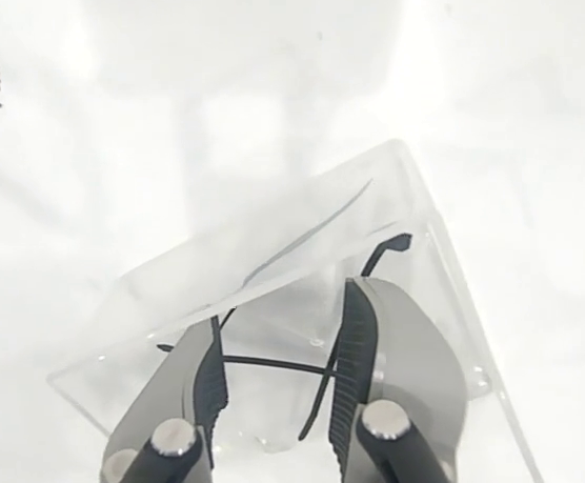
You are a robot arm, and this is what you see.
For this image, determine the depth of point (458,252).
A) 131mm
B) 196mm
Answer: A) 131mm
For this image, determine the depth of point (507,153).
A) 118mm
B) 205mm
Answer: A) 118mm
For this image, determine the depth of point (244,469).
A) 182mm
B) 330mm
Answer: A) 182mm
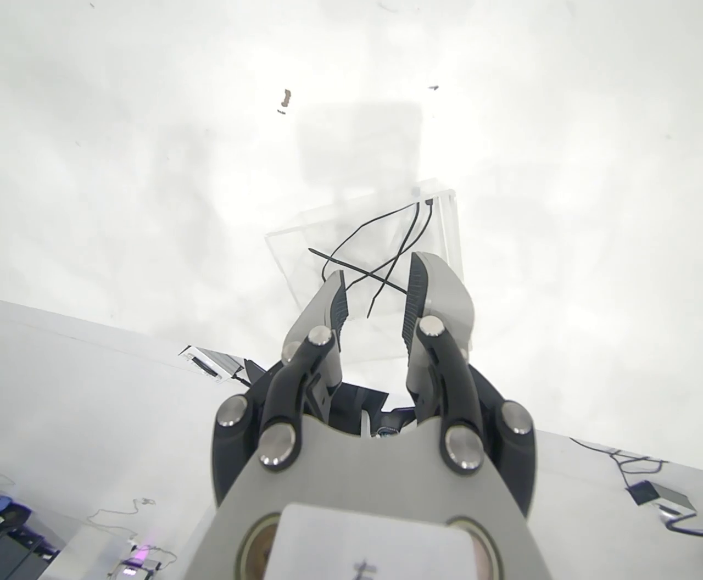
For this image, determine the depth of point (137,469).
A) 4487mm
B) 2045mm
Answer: B) 2045mm
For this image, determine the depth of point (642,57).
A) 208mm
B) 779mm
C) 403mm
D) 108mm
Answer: D) 108mm
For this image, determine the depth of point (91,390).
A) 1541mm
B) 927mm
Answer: A) 1541mm
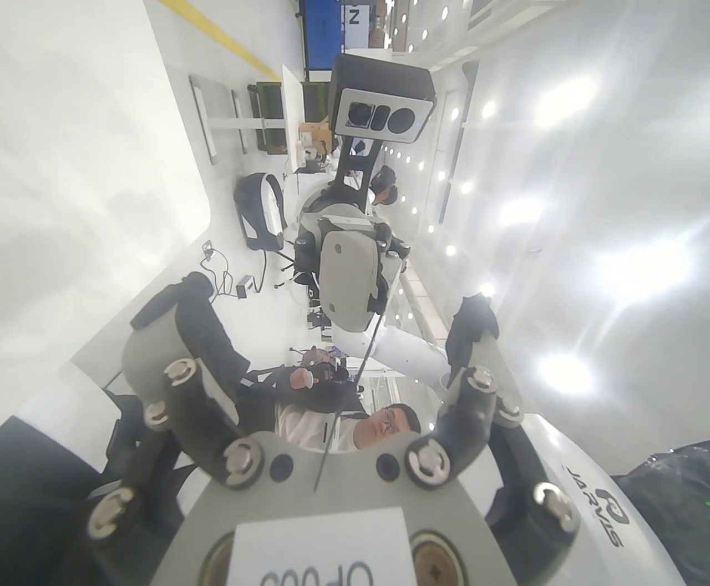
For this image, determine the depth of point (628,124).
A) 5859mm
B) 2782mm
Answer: B) 2782mm
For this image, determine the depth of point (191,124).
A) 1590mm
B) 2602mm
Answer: A) 1590mm
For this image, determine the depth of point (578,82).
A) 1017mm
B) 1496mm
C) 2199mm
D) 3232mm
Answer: D) 3232mm
